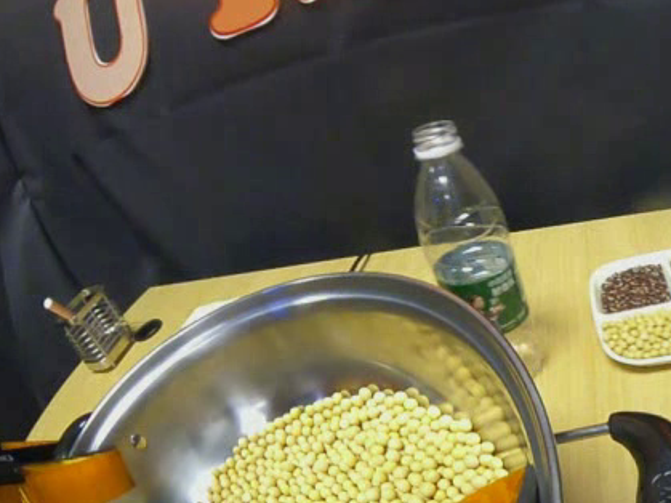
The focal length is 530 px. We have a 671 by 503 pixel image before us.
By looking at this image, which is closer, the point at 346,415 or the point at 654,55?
the point at 346,415

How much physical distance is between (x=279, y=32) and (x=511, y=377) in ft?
1.961

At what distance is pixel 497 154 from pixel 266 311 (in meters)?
0.439

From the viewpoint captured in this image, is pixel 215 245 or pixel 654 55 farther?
pixel 215 245

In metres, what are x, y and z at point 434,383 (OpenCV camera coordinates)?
(0.043, 0.069, 0.232)

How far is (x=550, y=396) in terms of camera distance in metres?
0.342

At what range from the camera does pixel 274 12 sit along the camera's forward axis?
602 millimetres

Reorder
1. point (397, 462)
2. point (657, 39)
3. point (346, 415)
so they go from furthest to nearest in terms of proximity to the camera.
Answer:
point (657, 39), point (346, 415), point (397, 462)

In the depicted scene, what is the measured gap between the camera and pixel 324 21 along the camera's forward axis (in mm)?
590

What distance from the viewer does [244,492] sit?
9.66 inches

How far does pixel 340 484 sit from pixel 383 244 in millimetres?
530

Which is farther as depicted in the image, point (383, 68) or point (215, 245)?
point (215, 245)

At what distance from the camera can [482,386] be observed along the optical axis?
7.58 inches

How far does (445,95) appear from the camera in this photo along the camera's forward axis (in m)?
0.592

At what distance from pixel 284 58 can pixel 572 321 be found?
19.75 inches

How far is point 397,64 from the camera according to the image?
591mm

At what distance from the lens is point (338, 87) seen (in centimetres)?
62.9

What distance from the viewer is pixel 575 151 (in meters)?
0.576

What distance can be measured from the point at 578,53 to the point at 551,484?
1.859 ft

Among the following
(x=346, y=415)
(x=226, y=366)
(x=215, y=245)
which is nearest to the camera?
(x=346, y=415)

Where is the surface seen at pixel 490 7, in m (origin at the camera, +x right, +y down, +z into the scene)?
(0.149, -0.321, 0.520)

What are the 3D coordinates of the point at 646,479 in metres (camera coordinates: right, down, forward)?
(0.064, 0.062, 0.092)

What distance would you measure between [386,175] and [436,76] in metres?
0.159
